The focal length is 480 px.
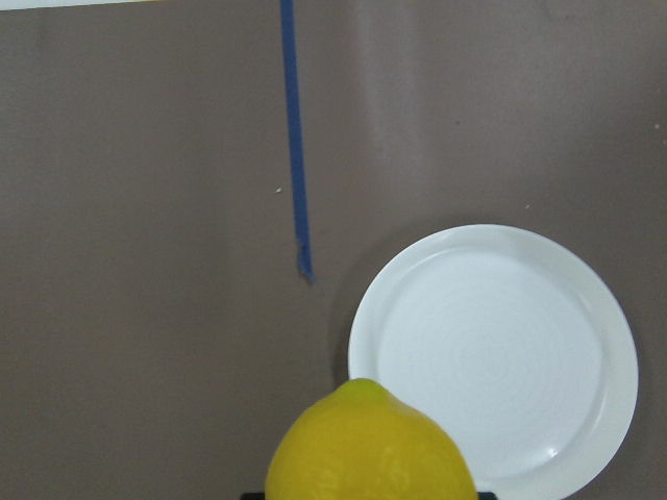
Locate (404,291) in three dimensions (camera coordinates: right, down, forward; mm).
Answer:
(49, 27, 332)

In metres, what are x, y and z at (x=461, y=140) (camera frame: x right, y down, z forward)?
(0.094, -0.082, 0.355)

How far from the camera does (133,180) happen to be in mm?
356

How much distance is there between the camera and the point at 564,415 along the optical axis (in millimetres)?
319

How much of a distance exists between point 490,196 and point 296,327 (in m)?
0.168

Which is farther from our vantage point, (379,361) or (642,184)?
(642,184)

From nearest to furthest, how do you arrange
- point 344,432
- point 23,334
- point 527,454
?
1. point 344,432
2. point 527,454
3. point 23,334

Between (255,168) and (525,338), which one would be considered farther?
(255,168)

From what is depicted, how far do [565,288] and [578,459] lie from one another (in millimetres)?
111

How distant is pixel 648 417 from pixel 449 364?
13.8 cm

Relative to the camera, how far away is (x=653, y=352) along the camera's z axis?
0.330 meters

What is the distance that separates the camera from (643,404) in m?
0.324

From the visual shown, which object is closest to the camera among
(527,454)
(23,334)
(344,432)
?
(344,432)

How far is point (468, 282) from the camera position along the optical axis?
33.4cm

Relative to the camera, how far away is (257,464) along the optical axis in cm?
32.6

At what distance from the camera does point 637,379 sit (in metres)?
0.315

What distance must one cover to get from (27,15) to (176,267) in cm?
23.7

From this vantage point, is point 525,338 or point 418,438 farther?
point 525,338

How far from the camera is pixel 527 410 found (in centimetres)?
32.1

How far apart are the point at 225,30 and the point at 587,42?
27.5cm

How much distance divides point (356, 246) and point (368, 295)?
41 mm

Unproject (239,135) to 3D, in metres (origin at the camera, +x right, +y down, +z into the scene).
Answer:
(-0.070, -0.086, 0.359)

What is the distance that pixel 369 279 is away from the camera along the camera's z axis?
0.342 metres
